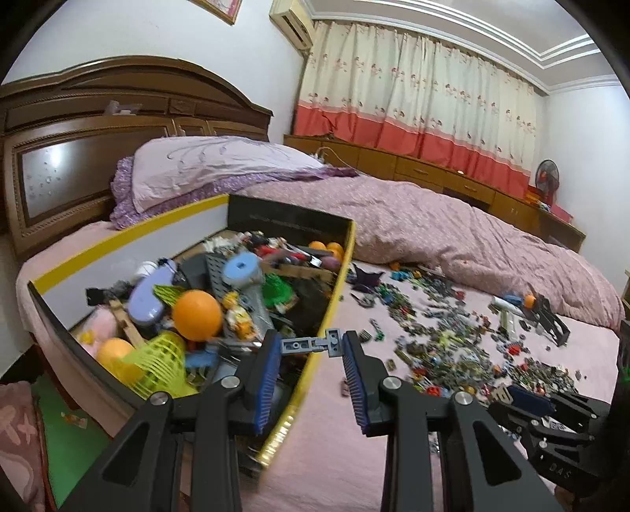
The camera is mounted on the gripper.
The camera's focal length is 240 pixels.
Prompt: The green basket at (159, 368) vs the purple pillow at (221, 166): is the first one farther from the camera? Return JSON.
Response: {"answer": false}

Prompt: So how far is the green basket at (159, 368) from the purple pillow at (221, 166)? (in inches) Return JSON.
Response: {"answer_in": 23.3}

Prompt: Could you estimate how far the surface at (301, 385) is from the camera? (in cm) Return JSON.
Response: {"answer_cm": 13.6}

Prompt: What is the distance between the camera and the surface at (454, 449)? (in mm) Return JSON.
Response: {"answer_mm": 48}

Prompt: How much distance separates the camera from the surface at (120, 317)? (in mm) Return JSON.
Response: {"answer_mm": 174}

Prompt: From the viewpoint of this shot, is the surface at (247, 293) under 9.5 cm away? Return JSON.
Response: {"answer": false}

